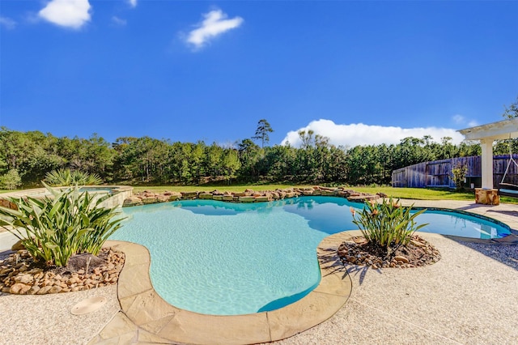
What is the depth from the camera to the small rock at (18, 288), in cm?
281.4
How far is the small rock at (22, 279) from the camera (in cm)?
293.3
